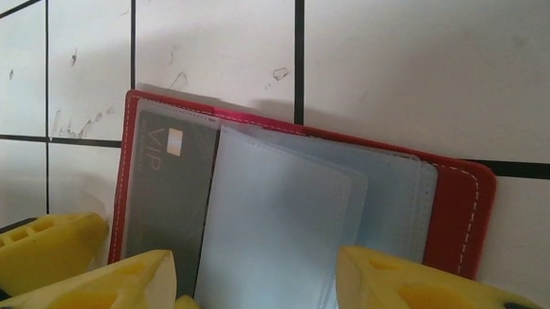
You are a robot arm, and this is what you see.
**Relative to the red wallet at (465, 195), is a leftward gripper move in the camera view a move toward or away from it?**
away from

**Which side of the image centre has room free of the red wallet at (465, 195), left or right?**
left

